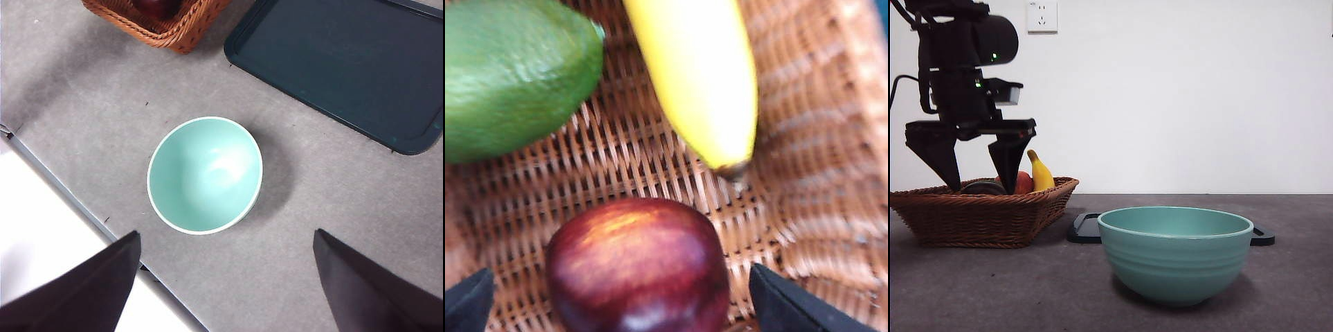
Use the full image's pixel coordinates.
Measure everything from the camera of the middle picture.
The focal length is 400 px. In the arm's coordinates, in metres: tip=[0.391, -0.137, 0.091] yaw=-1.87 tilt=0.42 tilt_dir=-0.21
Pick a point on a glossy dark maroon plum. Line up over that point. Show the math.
Glossy dark maroon plum: at (638, 289)
Going straight down, the gripper lands at: (626, 276)
Error right in the image: about 0.003 m
Error up in the image: about -0.004 m
Image right, in the arm's axes = (cos(yaw), sin(yaw)) = (cos(-1.87), sin(-1.87)) = (-0.295, -0.956)
Image up, in the arm's axes = (-sin(yaw), cos(yaw)) = (0.956, -0.295)
Move = error right * image right + error up * image up = 0.003 * (-0.295, -0.956) + (-0.004) * (0.956, -0.295) = (-0.005, -0.002) m
Target = tip + move = (0.391, -0.137) + (-0.005, -0.002) = (0.386, -0.139) m
Distance to move = sqrt((-0.005)^2 + (-0.002)^2) = 0.005 m
Already lined up (within 0.02 m)? 0.005 < 0.02, so yes
